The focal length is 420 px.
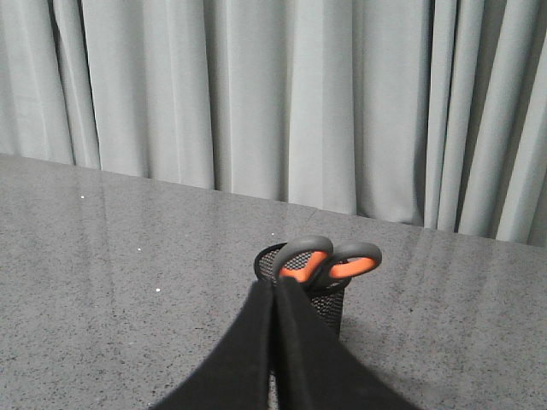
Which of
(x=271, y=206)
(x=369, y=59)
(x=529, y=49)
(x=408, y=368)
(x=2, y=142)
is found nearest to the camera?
(x=408, y=368)

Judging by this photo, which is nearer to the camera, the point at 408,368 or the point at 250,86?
the point at 408,368

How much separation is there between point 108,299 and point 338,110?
455 millimetres

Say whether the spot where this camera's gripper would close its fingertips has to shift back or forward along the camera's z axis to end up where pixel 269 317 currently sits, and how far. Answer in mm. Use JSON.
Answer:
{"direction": "back", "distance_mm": 27}

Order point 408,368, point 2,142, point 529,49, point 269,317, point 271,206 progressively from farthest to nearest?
point 2,142 → point 271,206 → point 529,49 → point 408,368 → point 269,317

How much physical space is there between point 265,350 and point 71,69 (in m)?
0.914

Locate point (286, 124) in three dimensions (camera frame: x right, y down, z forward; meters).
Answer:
(0.018, -0.135, 0.786)

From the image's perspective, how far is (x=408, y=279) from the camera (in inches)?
21.61

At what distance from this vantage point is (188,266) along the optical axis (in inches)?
21.82

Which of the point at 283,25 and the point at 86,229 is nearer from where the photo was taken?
the point at 86,229

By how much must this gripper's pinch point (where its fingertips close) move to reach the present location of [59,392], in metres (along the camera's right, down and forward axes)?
(-0.183, 0.133, 0.236)

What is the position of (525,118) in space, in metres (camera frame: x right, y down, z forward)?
(0.377, -0.118, 0.642)

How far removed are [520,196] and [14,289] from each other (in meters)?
0.717

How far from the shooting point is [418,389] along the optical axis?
375mm

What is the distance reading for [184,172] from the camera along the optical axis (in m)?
0.848

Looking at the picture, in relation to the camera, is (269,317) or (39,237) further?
(39,237)

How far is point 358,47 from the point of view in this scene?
69.5 centimetres

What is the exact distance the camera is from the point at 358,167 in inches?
30.16

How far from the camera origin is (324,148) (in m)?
0.731

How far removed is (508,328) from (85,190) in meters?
0.724

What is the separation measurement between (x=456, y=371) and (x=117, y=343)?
32.7 cm

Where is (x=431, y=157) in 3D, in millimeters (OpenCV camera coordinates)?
(253, -63, 688)

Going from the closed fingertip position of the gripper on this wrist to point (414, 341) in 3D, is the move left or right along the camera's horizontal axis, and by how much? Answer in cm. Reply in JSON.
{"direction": "right", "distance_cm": 14.2}

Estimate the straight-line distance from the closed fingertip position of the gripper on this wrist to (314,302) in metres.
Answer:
0.231

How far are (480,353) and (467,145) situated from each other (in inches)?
14.46

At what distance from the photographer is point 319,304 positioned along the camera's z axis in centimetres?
34.3

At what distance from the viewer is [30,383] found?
36.2 cm
